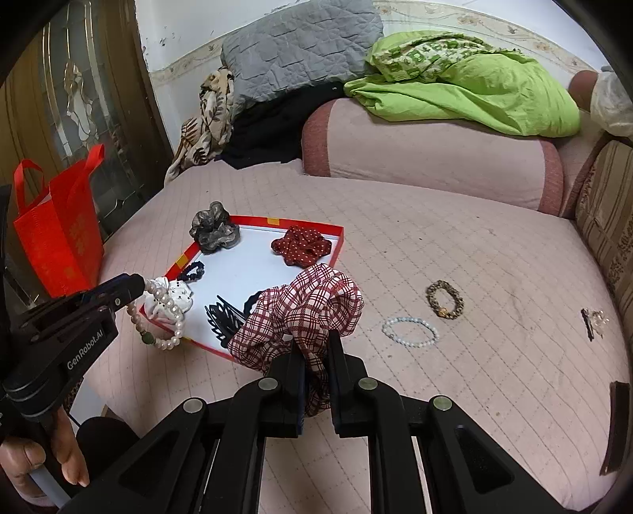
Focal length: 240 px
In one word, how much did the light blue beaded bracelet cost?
Unknown

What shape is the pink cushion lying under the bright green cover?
A long cylinder

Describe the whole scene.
A gripper holds a plaid scrunchie above a pale pink quilted surface, next to a red-edged white tray with hair accessories in and around it. A few bracelets lie on the quilted surface, and a bolster, a bright green cover and other folded fabrics are piled at the back. A red bag stands on the left, and a second gripper with a hand on it holds a beaded bracelet.

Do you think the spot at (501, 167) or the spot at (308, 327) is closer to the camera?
It looks like the spot at (308, 327) is nearer.

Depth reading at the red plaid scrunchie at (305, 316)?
Depth: 11.7 centimetres.

